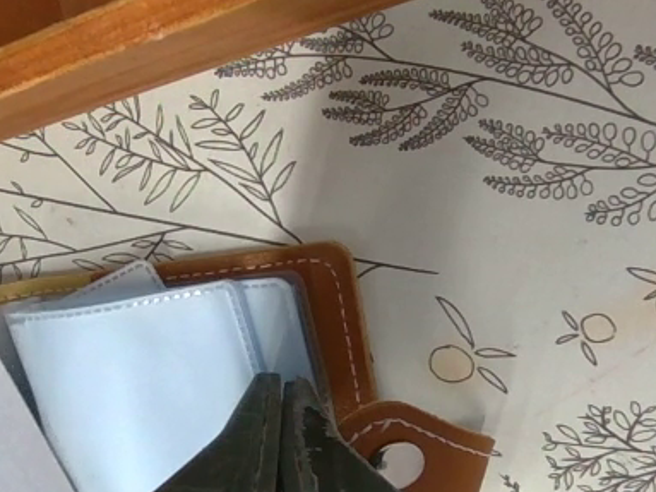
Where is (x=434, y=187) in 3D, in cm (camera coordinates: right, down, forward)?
(1.9, -1.0, 13.8)

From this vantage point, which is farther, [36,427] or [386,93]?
[36,427]

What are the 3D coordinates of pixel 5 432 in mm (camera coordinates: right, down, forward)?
(-73, 42, 160)

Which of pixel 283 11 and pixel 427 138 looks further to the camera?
pixel 427 138

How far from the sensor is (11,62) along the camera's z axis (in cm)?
10.0

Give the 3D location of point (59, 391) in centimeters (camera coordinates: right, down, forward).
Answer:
(-5.9, 3.2, 15.6)

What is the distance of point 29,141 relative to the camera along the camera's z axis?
16.0cm

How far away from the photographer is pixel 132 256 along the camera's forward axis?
0.160m

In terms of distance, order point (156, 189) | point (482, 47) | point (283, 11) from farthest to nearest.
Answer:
1. point (156, 189)
2. point (482, 47)
3. point (283, 11)

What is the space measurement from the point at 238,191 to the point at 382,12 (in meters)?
0.043

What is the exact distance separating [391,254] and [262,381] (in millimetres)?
35

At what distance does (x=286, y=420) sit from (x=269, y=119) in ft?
0.196

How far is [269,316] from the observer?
145 mm

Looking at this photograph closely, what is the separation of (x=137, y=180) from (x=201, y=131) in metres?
0.018

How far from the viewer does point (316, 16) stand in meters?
0.117

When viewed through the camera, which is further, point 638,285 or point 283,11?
point 638,285

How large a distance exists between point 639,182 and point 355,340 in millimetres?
58

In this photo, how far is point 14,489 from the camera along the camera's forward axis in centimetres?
16.2

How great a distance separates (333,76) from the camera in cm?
13.9

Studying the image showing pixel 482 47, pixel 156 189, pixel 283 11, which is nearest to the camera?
pixel 283 11

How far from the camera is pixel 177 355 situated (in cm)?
14.9

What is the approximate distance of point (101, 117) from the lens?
0.154 meters

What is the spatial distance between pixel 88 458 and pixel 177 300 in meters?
0.046
